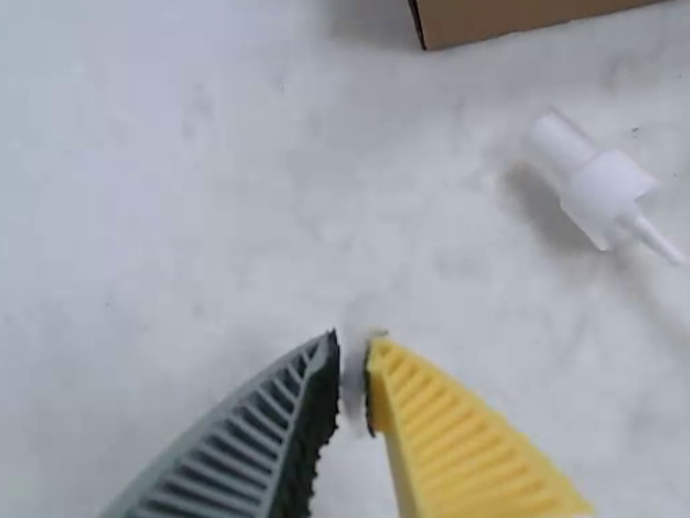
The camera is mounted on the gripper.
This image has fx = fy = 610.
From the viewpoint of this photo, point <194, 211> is 8.7 inches away.
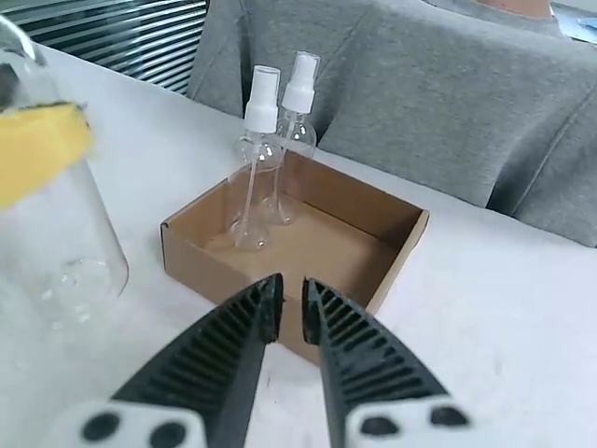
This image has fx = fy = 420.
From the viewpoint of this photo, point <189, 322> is 11.6 inches away.
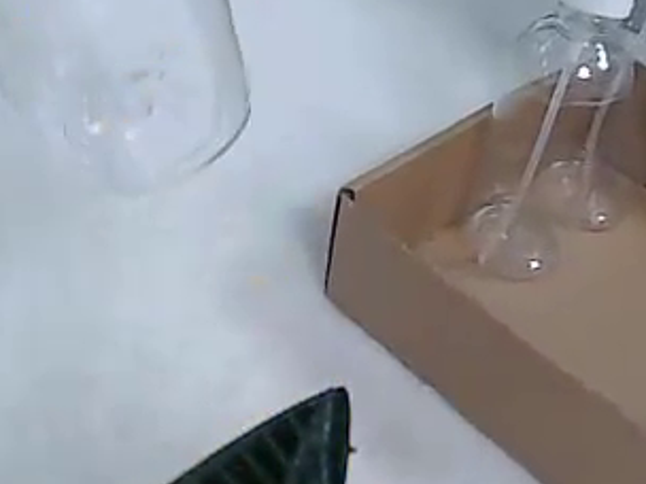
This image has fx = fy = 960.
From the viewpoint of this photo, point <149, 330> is 12.4 inches away.
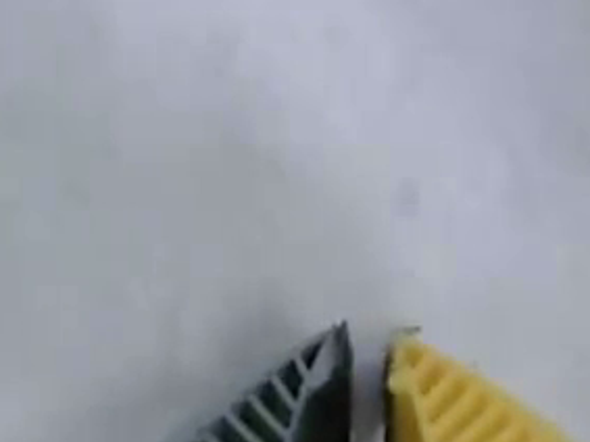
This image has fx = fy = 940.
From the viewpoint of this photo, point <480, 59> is 5.3 inches away.
